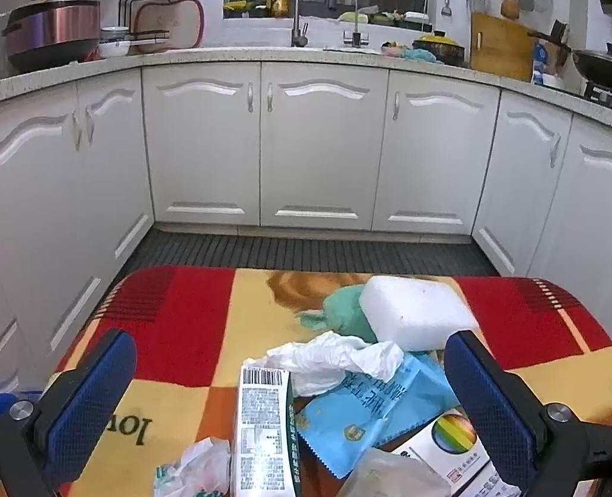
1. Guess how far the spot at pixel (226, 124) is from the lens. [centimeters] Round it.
Approximately 127 cm
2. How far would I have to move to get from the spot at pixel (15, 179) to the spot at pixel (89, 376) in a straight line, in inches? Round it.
Approximately 30 in
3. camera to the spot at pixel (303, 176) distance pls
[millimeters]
Approximately 1388 mm
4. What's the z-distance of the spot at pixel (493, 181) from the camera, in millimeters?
Approximately 1323 mm
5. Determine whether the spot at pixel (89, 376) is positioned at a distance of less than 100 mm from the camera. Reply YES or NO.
YES
